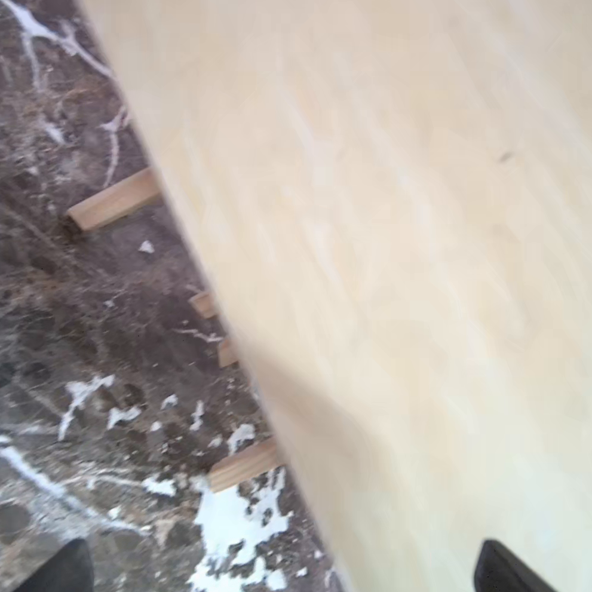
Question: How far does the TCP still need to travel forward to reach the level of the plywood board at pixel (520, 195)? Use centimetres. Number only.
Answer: 6.8

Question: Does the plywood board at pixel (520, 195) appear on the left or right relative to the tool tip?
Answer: right

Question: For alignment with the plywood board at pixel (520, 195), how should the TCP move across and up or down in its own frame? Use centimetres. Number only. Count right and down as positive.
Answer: [7.5, -6.7]

